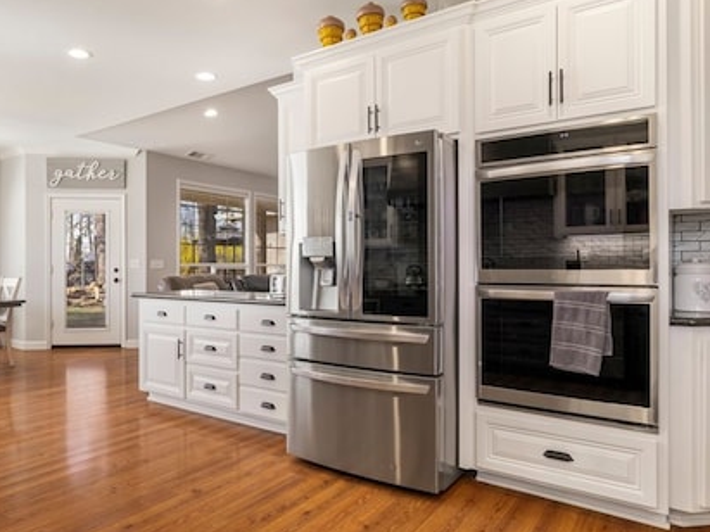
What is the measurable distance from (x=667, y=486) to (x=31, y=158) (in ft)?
25.2

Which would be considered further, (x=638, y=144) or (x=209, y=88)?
(x=209, y=88)

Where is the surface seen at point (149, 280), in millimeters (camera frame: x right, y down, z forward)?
(-2866, 203, 7106)

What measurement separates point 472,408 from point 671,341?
90cm

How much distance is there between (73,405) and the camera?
13.2ft

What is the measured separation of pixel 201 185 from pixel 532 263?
20.7 feet

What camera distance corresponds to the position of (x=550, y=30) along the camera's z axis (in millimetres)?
2557

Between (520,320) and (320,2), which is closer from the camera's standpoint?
(520,320)

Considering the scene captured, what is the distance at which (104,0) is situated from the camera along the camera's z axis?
3.05 m

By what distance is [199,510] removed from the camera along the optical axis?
2.33 meters

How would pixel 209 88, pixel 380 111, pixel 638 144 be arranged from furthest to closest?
pixel 209 88, pixel 380 111, pixel 638 144

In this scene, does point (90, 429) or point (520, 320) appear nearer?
point (520, 320)

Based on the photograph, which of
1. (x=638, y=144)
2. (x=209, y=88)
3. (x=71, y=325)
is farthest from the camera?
(x=71, y=325)

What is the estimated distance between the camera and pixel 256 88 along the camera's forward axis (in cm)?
493

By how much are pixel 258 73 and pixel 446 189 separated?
238 cm

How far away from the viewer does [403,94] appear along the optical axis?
2857 millimetres

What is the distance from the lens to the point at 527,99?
8.54 ft

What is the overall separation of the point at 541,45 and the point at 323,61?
1164mm

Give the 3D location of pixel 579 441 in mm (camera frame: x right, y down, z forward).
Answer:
(986, 782, 2486)

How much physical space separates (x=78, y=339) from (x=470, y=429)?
6085 mm

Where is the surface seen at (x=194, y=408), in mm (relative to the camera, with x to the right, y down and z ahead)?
(-1229, 1085, 3916)

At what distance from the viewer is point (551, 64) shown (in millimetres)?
2552

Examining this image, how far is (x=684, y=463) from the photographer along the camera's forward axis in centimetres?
236
